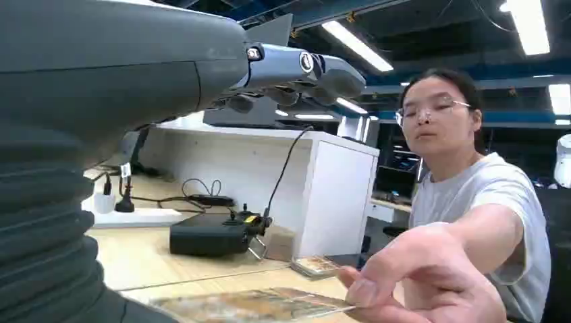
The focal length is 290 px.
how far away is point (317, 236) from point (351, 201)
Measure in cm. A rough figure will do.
11
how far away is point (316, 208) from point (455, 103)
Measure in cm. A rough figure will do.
46
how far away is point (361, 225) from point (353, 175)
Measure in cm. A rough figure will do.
12
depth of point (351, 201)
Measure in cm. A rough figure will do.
62
